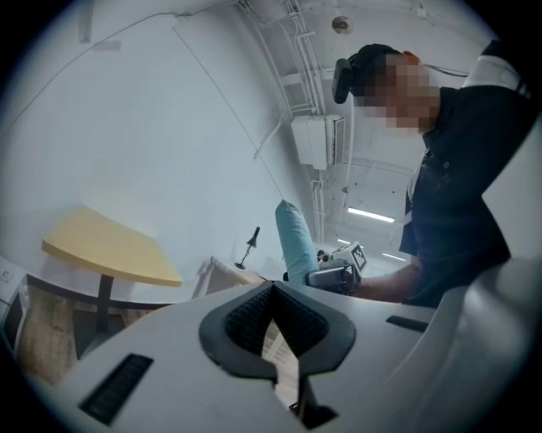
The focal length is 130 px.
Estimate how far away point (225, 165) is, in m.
1.245
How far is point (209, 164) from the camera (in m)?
1.092
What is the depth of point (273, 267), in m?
1.351
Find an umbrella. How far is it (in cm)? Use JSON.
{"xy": [295, 236], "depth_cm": 24.6}
